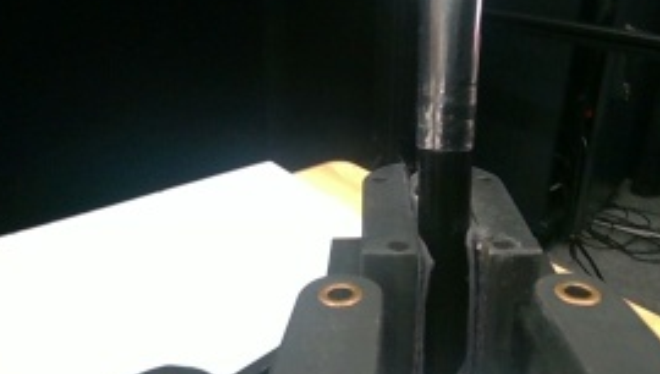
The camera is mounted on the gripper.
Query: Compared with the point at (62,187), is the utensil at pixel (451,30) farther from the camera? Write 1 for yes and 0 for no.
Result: 0
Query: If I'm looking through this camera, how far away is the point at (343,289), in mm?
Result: roughly 71 millimetres
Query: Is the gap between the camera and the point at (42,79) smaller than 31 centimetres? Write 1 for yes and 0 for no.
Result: 0
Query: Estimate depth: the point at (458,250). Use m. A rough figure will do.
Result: roughly 0.08 metres
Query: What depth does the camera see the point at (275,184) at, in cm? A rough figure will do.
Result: roughly 56 centimetres
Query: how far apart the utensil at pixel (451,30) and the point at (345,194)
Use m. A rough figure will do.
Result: roughly 0.50 metres
